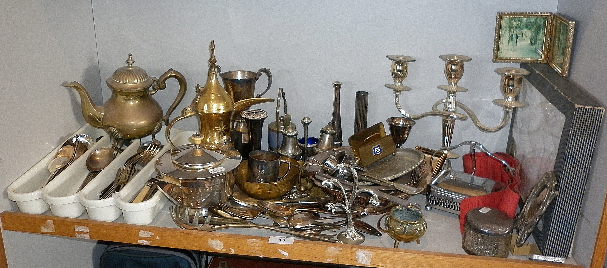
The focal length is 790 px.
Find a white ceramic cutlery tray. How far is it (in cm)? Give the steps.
Pixel: (89, 194)
Edges: (9, 196), (189, 142)
Size in pixels = √((189 - 9)² + (196 - 142)²) = 188 px
Actual size ≈ 35.2 cm
Distance = focal length × actual size / size in pixels = 790 × 35.2 / 188 = 147.9 cm
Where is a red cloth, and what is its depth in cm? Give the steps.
Pixel: (495, 174)
Edges: (462, 233), (503, 153)
Size in pixels = √((503 - 462)² + (233 - 153)²) = 90 px
Actual size ≈ 16.8 cm
Distance = focal length × actual size / size in pixels = 790 × 16.8 / 90 = 147.5 cm
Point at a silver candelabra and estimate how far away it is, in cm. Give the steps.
Pixel: (451, 99)
Edges: (385, 85), (524, 103)
Size in pixels = √((524 - 385)² + (103 - 85)²) = 140 px
Actual size ≈ 27.7 cm
Distance = focal length × actual size / size in pixels = 790 × 27.7 / 140 = 156.3 cm
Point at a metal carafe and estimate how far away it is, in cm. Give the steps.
Pixel: (130, 102)
Edges: (82, 113), (186, 86)
Size in pixels = √((186 - 82)² + (113 - 86)²) = 107 px
Actual size ≈ 22.0 cm
Distance = focal length × actual size / size in pixels = 790 × 22.0 / 107 = 162.4 cm
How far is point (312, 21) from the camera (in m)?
1.66
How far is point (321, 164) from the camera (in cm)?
152.5
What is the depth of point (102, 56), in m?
1.75
